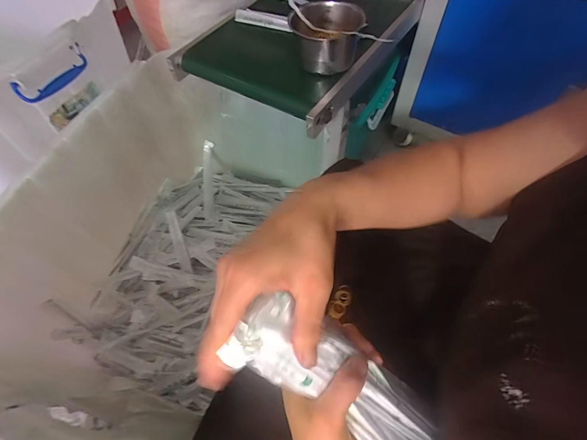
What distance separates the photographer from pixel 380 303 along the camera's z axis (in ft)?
1.466

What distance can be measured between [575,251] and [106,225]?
82.0 centimetres

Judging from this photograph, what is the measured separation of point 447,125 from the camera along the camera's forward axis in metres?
0.963

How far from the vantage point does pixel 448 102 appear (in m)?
0.899

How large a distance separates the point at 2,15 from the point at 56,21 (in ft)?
0.660

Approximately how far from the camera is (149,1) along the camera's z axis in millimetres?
944

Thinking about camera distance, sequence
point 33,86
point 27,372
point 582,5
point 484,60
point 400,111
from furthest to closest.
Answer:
point 400,111
point 484,60
point 33,86
point 582,5
point 27,372

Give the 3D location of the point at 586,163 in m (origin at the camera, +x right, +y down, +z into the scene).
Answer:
(0.179, -0.035, 0.203)

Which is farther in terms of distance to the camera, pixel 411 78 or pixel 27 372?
pixel 411 78

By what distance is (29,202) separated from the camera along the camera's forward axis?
1.876ft

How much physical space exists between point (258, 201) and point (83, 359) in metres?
0.560

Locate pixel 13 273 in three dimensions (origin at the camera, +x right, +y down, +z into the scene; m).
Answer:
(-0.476, 0.091, 0.570)

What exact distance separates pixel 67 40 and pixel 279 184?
612 mm

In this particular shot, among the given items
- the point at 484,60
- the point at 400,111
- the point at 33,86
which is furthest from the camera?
the point at 400,111

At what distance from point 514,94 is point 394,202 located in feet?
2.537

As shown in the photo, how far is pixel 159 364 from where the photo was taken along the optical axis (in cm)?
66.0

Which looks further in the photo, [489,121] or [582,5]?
[489,121]

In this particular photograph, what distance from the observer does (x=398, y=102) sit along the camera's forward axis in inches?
39.09

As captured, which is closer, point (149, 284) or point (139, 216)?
point (149, 284)

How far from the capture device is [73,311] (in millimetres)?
692

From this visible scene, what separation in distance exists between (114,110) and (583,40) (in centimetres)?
96.6

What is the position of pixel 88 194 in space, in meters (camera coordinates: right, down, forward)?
(-0.426, -0.055, 0.694)

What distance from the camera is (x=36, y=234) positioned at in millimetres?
599
